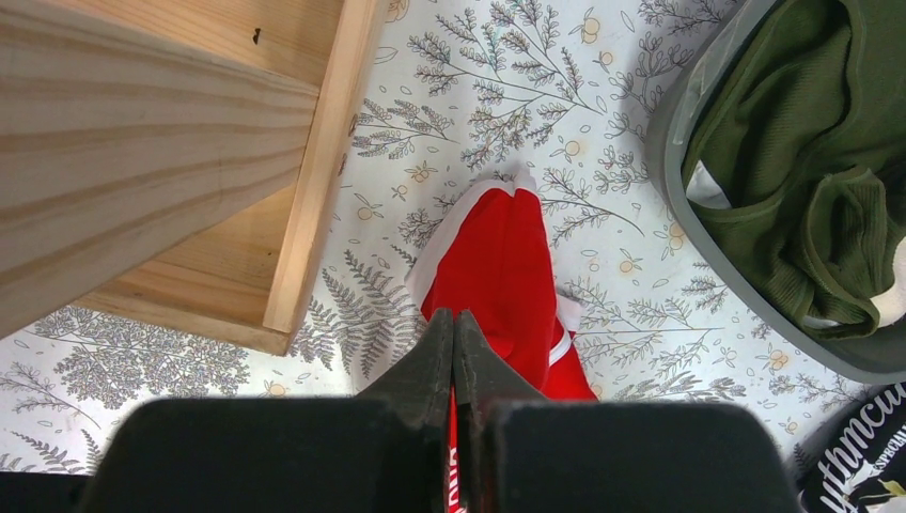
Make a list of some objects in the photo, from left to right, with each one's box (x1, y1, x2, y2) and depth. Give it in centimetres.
- wooden box: [0, 0, 388, 354]; 10.2 cm
- gray plastic bin: [645, 0, 906, 385]; 29.2 cm
- dark green garment: [683, 0, 906, 340]; 27.9 cm

